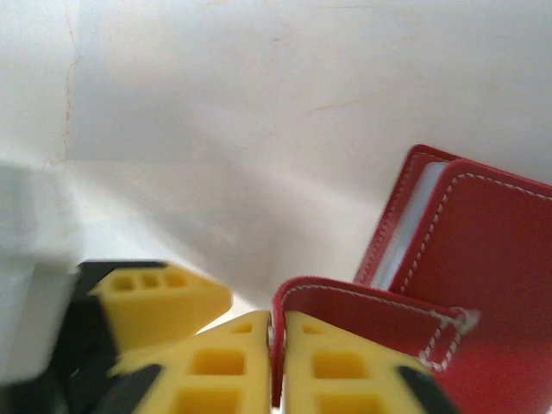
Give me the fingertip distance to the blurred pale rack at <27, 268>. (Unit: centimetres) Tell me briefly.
The distance separating the blurred pale rack at <27, 268> from the fingertips is 6 centimetres.
